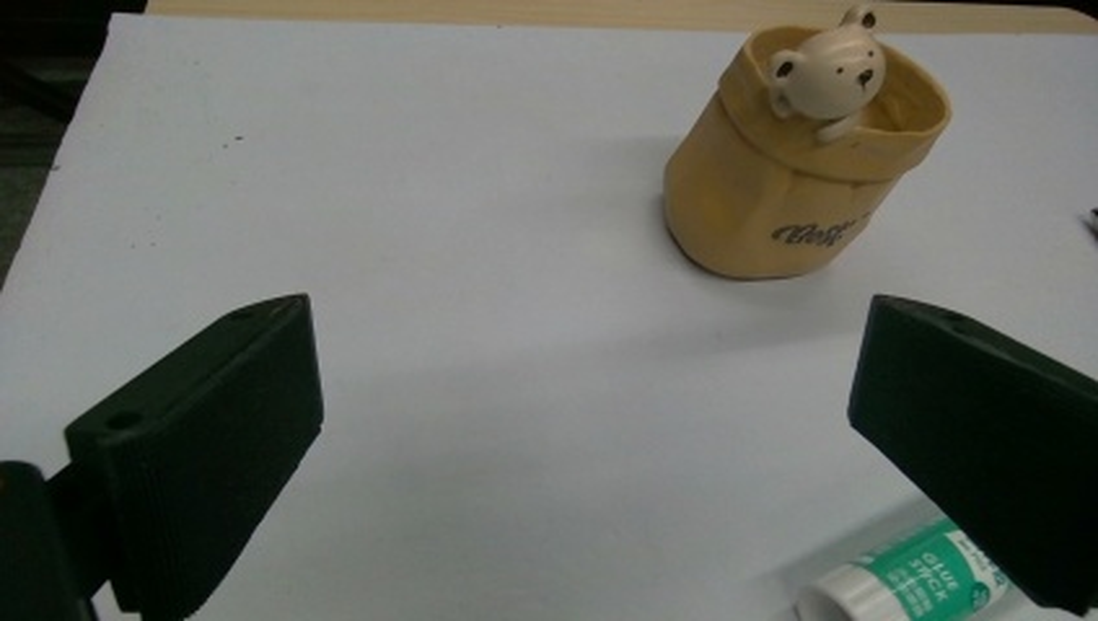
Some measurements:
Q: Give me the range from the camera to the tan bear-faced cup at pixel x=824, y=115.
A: 16.8cm
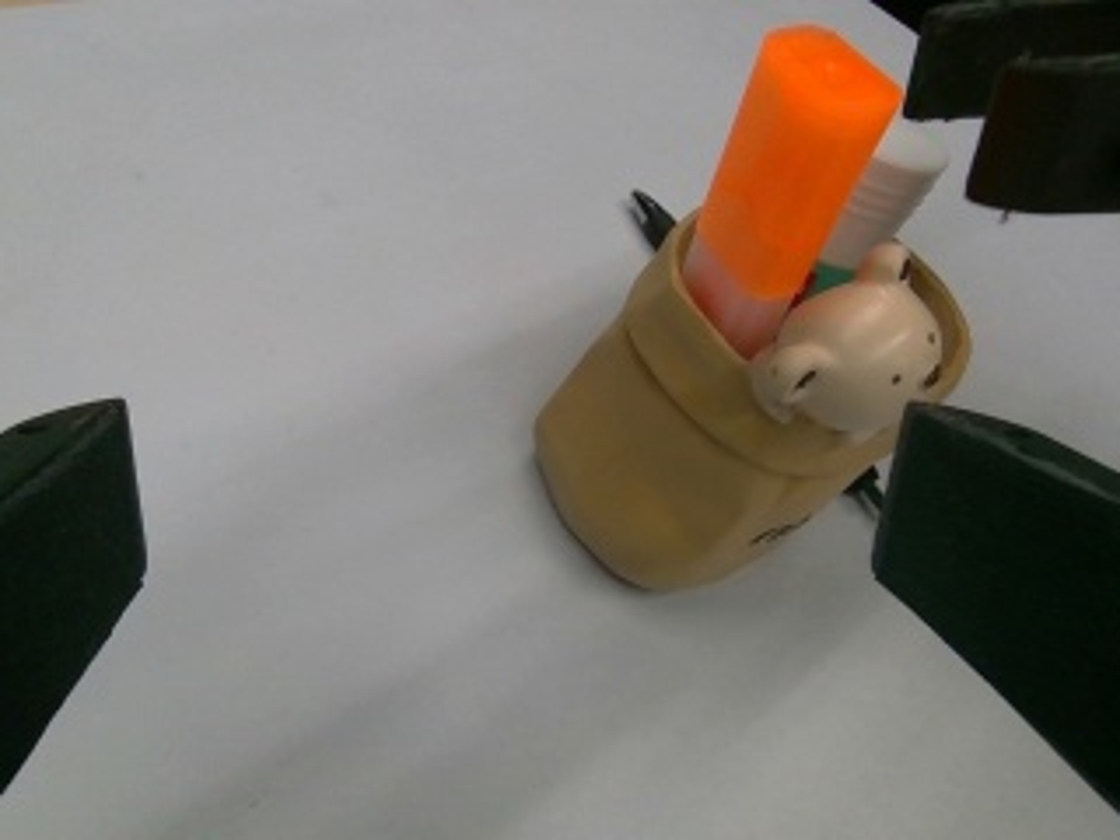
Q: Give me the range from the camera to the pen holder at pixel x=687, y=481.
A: 16.8cm
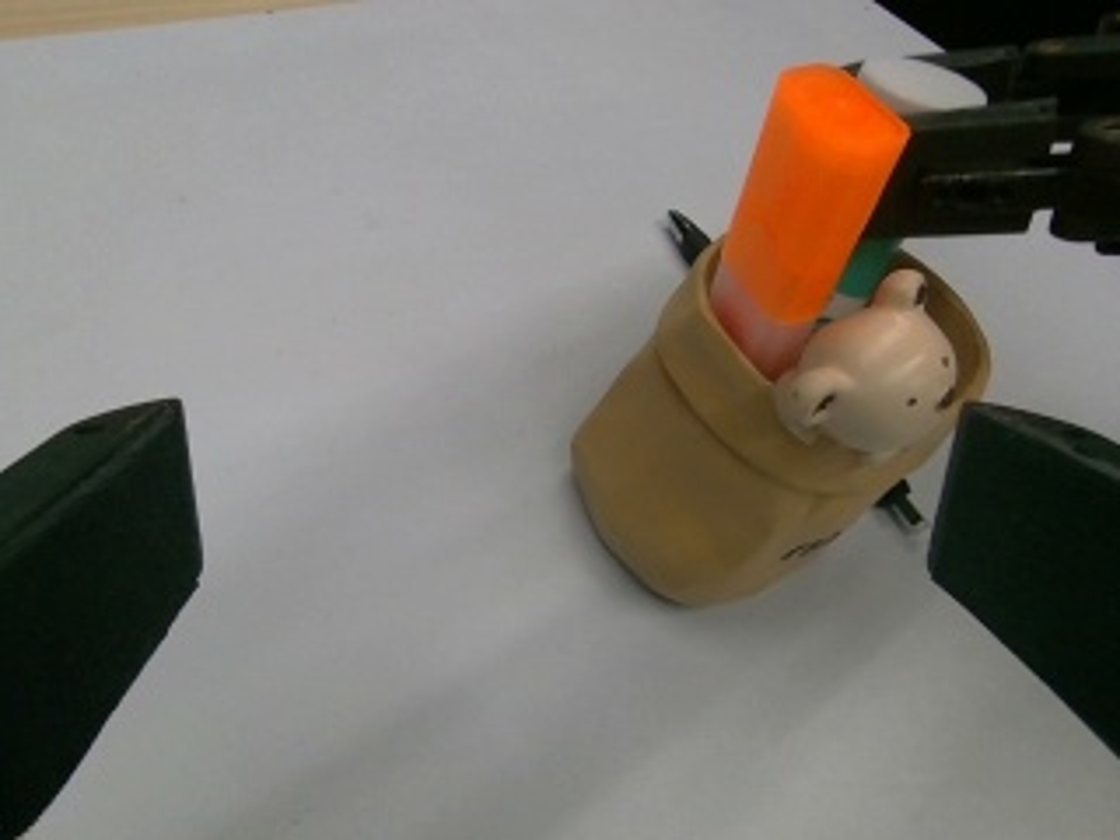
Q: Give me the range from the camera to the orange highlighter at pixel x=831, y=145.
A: 11.9cm
